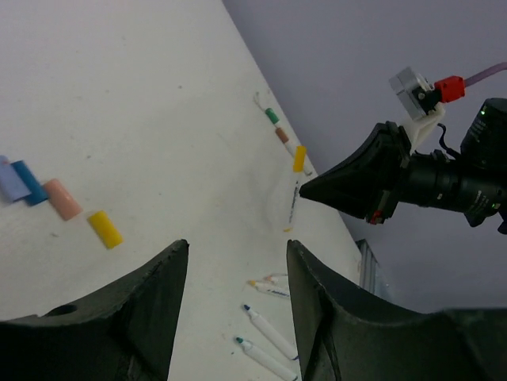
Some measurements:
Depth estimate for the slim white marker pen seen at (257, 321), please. 36.2 cm.
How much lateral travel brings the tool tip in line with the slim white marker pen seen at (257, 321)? 0.8 cm to the right.
